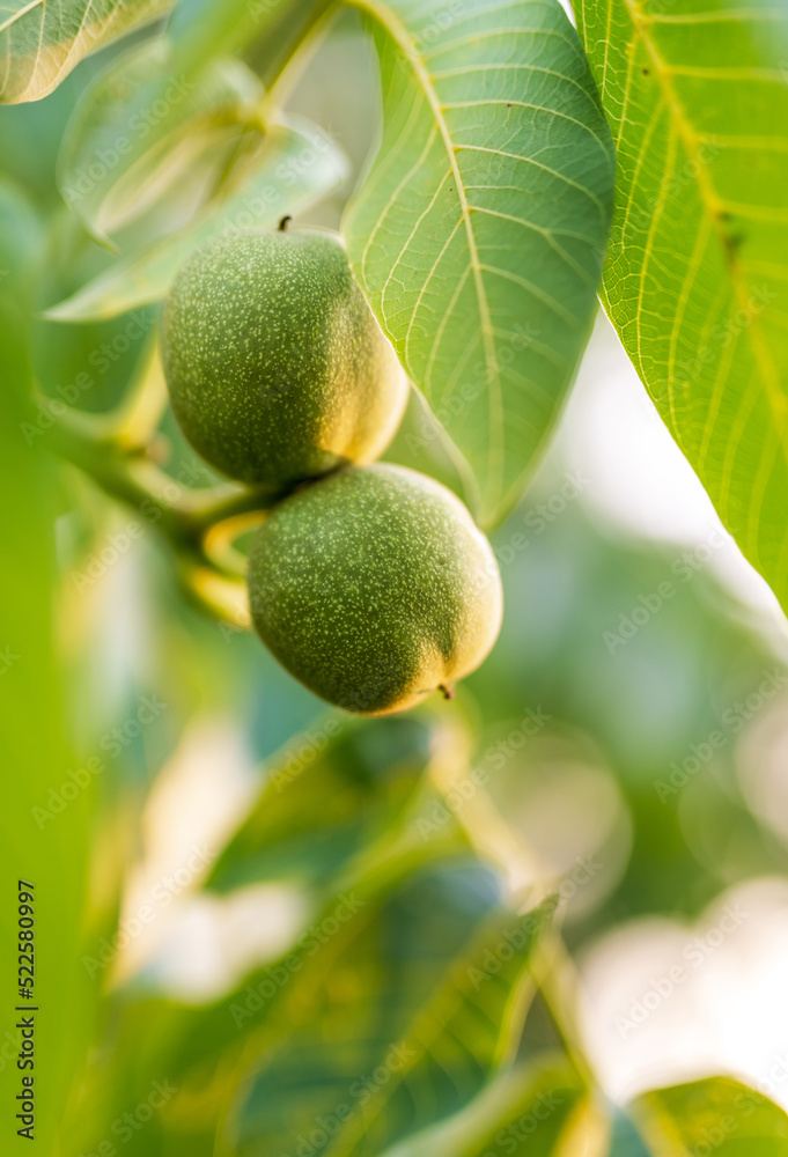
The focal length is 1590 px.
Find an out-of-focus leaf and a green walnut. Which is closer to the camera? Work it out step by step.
Out-of-focus leaf: pixel (243, 207), depth ≈ 28.6 cm
Green walnut: pixel (278, 359), depth ≈ 26.0 cm
Comparison: 26.0 < 28.6
Closer to the camera: green walnut
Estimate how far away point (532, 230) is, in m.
0.232
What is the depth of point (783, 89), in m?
0.220
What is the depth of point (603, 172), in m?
0.232
